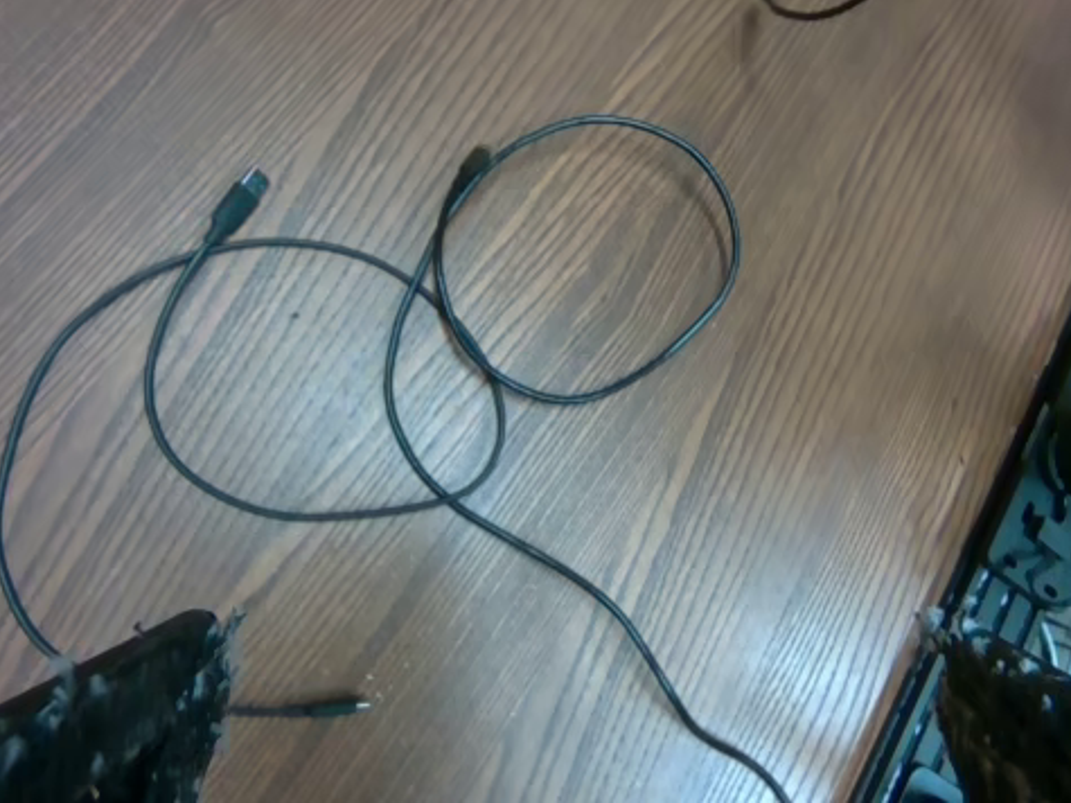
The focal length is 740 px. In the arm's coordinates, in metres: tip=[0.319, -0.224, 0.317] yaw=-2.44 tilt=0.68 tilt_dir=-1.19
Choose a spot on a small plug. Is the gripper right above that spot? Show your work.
Small plug: at (242, 197)
Where the gripper would land: (447, 561)
Gap right in the image ~ -0.122 m
Gap up in the image ~ 0.197 m
Image right, in the arm's axes = (cos(yaw), sin(yaw)) = (cos(-2.44), sin(-2.44)) = (-0.764, -0.645)
Image up, in the arm's axes = (-sin(yaw), cos(yaw)) = (0.645, -0.764)
Move = gap right * image right + gap up * image up = -0.122 * (-0.764, -0.645) + 0.197 * (0.645, -0.764) = (0.220, -0.072) m
Goal = tip + move = (0.319, -0.224) + (0.220, -0.072) = (0.539, -0.296) m
Distance to move = sqrt(0.220**2 + (-0.072)**2) = 0.231 m
Lined up (within 0.02 m)? 0.231 >= 0.02, so no
